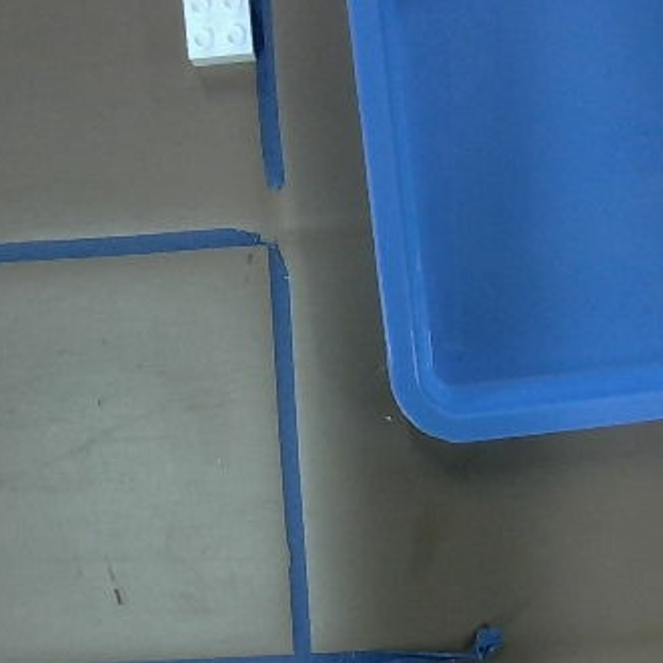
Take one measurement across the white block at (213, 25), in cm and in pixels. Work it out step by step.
True span ≈ 3.1 cm
Edges: (187, 28), (251, 22)
Apparent span = √((251 - 187)² + (28 - 22)²) = 64 px
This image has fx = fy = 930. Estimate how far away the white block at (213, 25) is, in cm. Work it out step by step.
Depth = focal length · true span / apparent span = 930 · 3.1 / 64 = 45.0 cm
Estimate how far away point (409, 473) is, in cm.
50.4
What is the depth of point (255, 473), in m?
0.508
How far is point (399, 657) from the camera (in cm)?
52.3
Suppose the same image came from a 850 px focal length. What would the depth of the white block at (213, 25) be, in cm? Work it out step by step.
Depth = focal length · true span / apparent span = 850 · 3.1 / 64 = 41.2 cm
